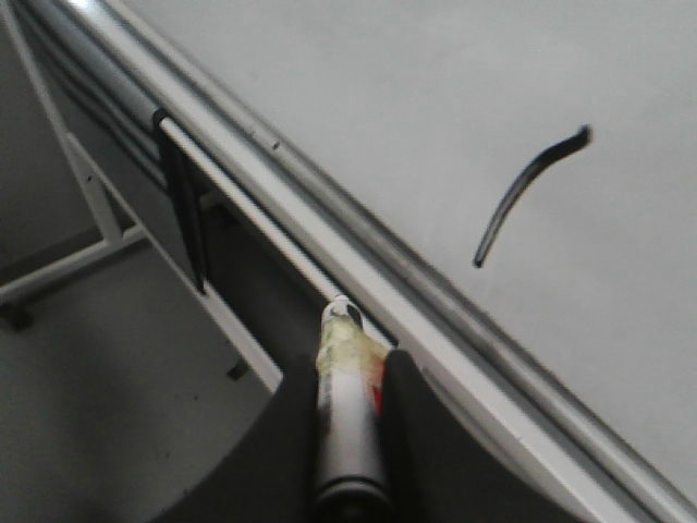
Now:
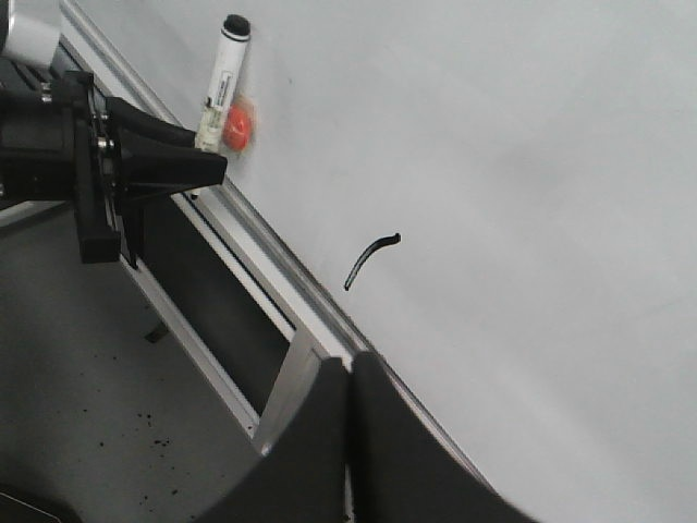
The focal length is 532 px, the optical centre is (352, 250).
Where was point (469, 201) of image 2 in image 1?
out of view
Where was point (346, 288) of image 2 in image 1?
[479, 263]
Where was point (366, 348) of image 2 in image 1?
[519, 359]
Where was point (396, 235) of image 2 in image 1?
[583, 132]
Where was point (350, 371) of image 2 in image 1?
on the gripper
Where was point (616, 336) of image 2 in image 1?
out of view
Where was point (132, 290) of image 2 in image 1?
[210, 324]
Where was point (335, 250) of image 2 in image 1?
[457, 200]
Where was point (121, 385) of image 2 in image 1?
[204, 427]
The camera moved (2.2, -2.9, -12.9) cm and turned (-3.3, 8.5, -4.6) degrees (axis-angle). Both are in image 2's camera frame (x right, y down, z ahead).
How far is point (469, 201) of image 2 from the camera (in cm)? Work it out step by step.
Match in image 1: out of view, so can't triangulate
Depth ≈ 23.8 cm
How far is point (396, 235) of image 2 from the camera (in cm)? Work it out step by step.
Match in image 1: (583, 132)
Lens distortion: small
With the camera's turn undone = (583, 132) rotated by (3.3, -8.5, 4.6) degrees = (506, 122)
Disparity in y = 122 − 235 = -113 px
Pixels from centre = 122 − 250 = -128 px
Depth = (focal length × move down − pixels from centre × move ahead) / disparity = (532 × (-2.9) − (-128) × (-12.9)) / (-113) = (-1542.8 − 1651.2) / (-113) = -3194 / (-113) = 28.3 cm
